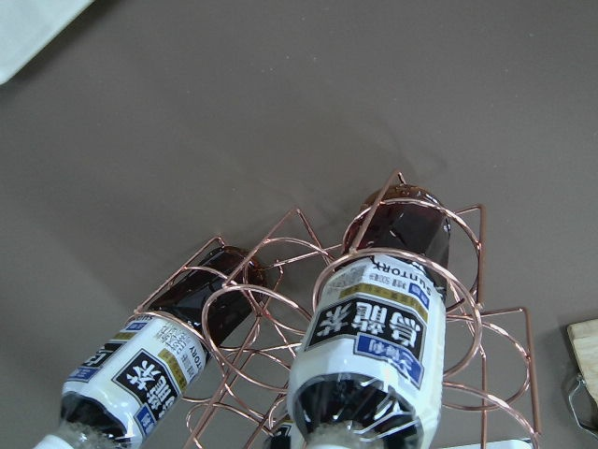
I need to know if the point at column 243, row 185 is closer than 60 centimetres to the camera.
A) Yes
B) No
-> A
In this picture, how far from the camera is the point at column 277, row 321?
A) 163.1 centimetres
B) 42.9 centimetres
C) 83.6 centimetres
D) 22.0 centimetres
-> B
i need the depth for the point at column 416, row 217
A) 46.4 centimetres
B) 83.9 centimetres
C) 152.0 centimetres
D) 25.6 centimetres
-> D
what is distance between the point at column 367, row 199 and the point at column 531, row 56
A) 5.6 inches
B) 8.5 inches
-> A
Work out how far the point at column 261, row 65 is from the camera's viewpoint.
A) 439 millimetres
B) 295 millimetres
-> B
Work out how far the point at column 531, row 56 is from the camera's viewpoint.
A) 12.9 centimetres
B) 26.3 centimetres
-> B
